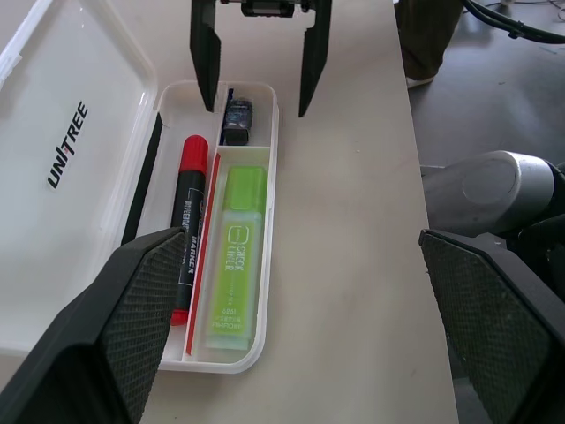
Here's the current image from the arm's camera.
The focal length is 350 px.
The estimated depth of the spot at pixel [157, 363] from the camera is 7.9 centimetres.
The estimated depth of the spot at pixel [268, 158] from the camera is 22.9 centimetres.
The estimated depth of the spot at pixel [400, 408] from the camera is 16.4 centimetres.
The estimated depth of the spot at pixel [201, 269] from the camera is 19.6 centimetres.
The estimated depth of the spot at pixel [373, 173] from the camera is 22.5 centimetres.
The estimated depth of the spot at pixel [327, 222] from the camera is 21.3 centimetres.
